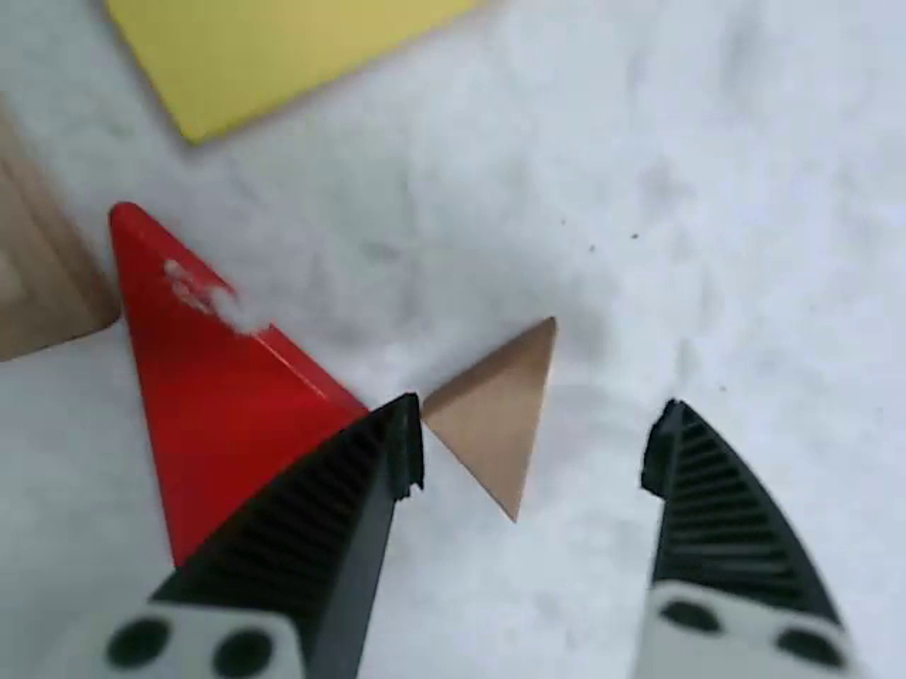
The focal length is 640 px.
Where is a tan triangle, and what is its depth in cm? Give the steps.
Pixel: (483, 413)
Endpoints: (428, 397), (538, 420)
Span in pixels = √((538 − 428)² + (420 − 397)²) = 112 px
Real span ≈ 2.4 cm
Depth = focal length × real span / span in pixels = 640 × 2.4 / 112 = 13.7 cm
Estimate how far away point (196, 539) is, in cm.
15.2
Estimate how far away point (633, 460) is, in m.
0.145
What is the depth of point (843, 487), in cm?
14.5
